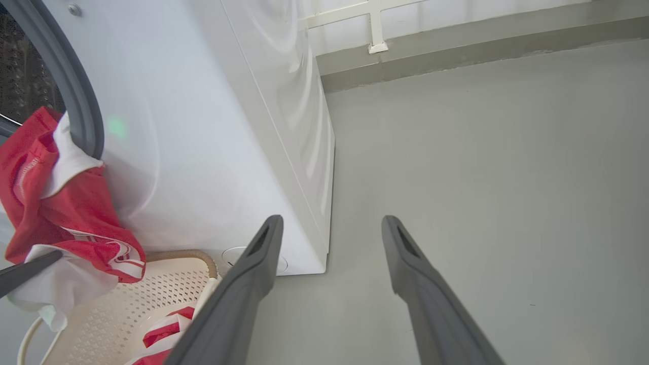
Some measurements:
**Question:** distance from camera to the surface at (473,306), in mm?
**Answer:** 378

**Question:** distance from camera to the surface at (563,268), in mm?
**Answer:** 381

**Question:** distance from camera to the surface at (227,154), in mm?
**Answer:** 255

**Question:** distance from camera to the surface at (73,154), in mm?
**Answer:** 271

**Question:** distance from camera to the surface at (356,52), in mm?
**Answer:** 1037

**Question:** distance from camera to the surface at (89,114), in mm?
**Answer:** 250

